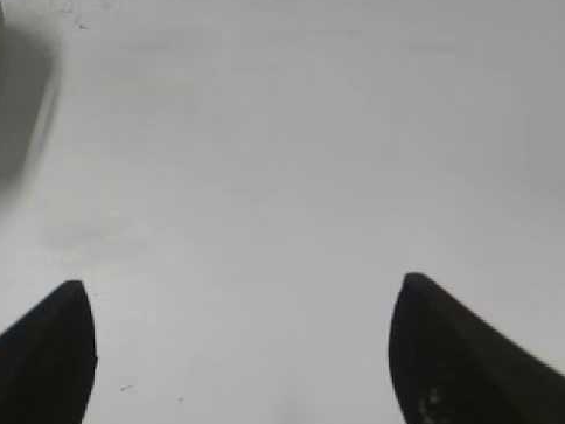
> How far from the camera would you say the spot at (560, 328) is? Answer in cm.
I'd estimate 35.1 cm.
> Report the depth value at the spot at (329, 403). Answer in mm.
The camera is 319 mm from the spot at (329, 403).
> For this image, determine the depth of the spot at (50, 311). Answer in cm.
It's roughly 10.1 cm from the lens.
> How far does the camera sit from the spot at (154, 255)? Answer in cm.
Looks like 33.9 cm.
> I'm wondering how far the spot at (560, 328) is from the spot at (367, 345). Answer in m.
They're about 0.117 m apart.
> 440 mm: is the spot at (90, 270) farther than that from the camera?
no
